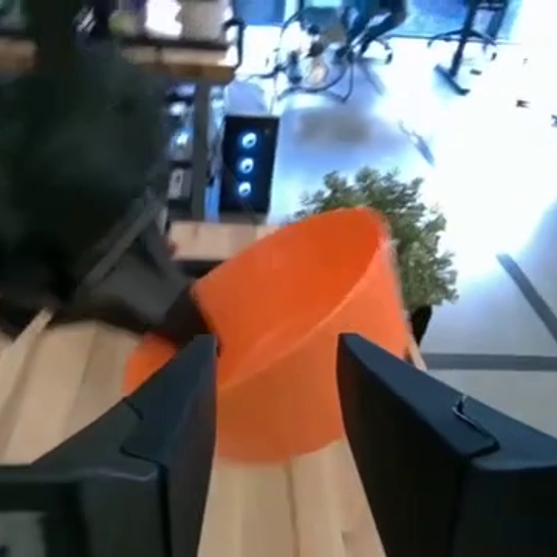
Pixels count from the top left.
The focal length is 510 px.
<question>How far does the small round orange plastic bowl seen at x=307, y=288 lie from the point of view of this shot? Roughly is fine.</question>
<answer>Approximately 246 mm</answer>
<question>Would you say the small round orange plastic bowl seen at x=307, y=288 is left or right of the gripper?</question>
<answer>Right</answer>
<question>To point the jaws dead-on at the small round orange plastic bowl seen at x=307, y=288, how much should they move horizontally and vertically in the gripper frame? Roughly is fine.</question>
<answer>Right by 22 mm, down by 36 mm</answer>
